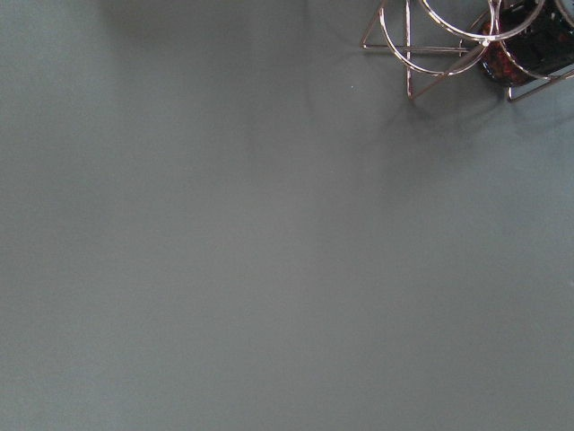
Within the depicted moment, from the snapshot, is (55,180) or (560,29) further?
(55,180)

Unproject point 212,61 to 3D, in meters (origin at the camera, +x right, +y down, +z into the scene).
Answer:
(-0.062, -0.129, 0.345)

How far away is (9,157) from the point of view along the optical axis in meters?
0.33

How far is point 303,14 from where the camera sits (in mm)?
353

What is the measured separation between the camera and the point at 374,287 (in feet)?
1.15

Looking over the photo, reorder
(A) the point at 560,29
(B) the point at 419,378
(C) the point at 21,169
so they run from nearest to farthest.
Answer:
(A) the point at 560,29
(C) the point at 21,169
(B) the point at 419,378

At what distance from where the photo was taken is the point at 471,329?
1.172ft

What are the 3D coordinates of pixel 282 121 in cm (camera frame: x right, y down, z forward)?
(-0.4, -8.0, 34.8)

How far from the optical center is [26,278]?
0.33 meters

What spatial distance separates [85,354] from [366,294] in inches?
9.07

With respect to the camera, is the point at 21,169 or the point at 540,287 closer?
the point at 21,169

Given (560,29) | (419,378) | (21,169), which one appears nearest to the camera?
(560,29)

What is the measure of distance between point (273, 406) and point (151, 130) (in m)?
0.24

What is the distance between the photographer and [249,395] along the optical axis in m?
0.34

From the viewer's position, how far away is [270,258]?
0.34 metres

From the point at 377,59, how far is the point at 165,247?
0.24 meters

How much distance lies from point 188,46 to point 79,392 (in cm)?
29.1

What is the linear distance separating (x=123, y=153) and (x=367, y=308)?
23.7cm

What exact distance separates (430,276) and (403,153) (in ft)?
0.35

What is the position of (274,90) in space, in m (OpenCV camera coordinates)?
(-0.010, -0.107, 0.348)

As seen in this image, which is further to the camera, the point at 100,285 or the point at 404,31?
the point at 404,31

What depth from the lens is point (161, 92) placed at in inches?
13.39

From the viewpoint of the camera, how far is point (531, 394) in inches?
14.18
